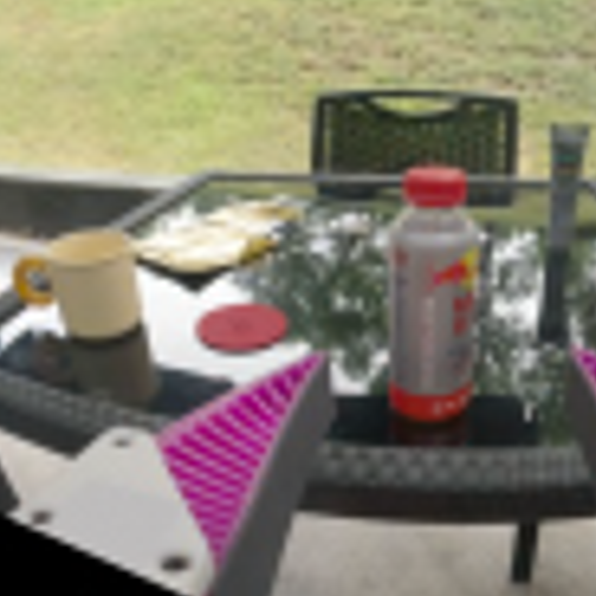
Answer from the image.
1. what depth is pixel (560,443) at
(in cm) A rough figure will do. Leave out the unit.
35
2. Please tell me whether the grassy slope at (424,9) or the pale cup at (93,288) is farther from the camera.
grassy slope
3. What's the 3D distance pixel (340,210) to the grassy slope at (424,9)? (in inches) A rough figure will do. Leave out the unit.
135
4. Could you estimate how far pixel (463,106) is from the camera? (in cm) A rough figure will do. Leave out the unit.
121
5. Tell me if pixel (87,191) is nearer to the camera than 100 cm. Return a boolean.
false
